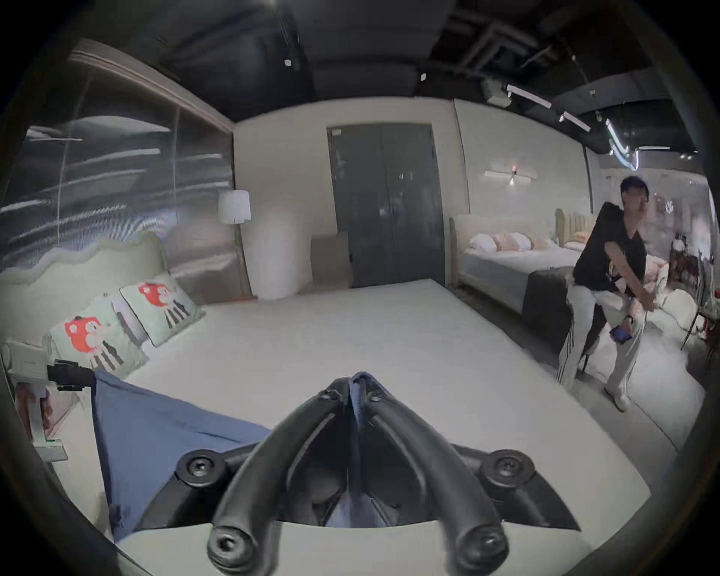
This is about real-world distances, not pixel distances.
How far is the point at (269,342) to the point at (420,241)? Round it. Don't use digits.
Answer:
Two hundred fifty-one centimetres.
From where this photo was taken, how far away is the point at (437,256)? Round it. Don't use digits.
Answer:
Two hundred eighty-five centimetres.
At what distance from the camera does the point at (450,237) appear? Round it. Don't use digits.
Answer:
Two hundred seventy-five centimetres.
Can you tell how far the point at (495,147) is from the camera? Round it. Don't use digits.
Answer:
Two hundred thirty-five centimetres.
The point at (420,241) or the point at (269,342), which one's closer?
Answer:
The point at (269,342).
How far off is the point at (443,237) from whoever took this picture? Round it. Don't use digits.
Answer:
Two hundred seventy-seven centimetres.
